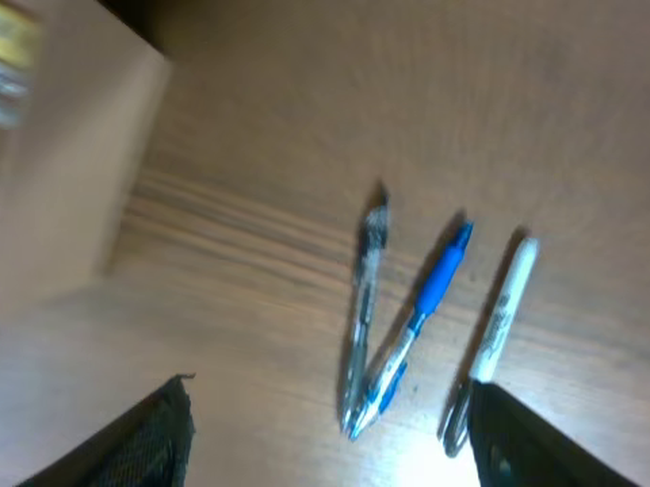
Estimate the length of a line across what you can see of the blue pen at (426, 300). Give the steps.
Actual size ≈ 14.5 cm
Edge pixels: (357, 437), (465, 223)
Apparent size = √((465 − 357)² + (437 − 223)²) = 240 px
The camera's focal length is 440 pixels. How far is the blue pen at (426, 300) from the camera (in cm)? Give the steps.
Depth = focal length × actual size / apparent size = 440 × 14.5 / 240 = 26.6 cm
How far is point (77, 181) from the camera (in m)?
0.20
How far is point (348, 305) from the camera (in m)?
0.26
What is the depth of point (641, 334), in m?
0.26
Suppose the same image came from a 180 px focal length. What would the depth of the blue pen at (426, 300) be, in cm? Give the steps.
Depth = focal length × actual size / apparent size = 180 × 14.5 / 240 = 10.9 cm
